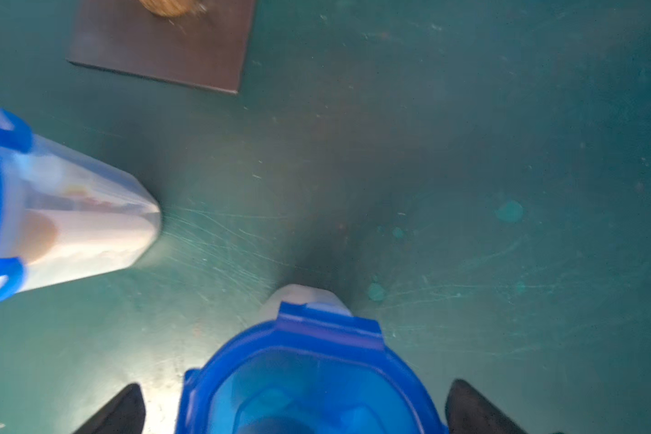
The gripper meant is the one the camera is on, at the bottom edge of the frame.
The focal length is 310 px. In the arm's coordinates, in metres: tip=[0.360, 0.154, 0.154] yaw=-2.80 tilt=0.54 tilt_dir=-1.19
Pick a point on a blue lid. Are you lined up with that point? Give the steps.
Blue lid: pixel (310, 430)
Spot straight below the gripper: (290, 404)
Offset right in the image: about 0.006 m
Offset up in the image: about -0.005 m
Image right, in the arm's axes = (cos(yaw), sin(yaw)) = (cos(-2.80), sin(-2.80)) = (-0.942, -0.335)
Image up, in the arm's axes = (-sin(yaw), cos(yaw)) = (0.335, -0.942)
Move = offset right * image right + offset up * image up = 0.006 * (-0.942, -0.335) + (-0.005) * (0.335, -0.942) = (-0.007, 0.003) m
Target = tip + move = (0.360, 0.154) + (-0.007, 0.003) = (0.353, 0.157) m
Length of the move = sqrt((-0.007)^2 + 0.003^2) = 0.008 m
Lined up (within 0.02 m)? 0.008 < 0.02, so yes
